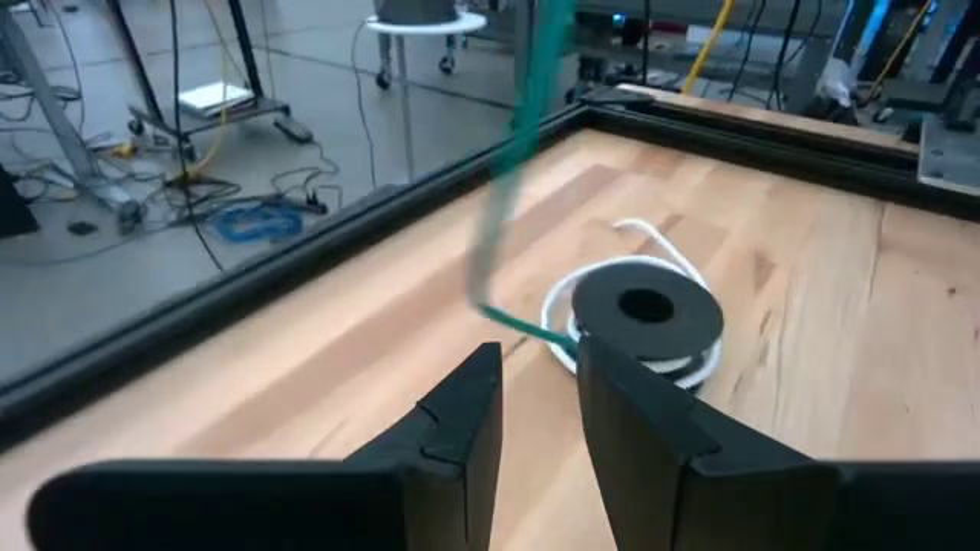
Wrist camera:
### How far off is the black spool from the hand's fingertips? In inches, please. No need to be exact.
6

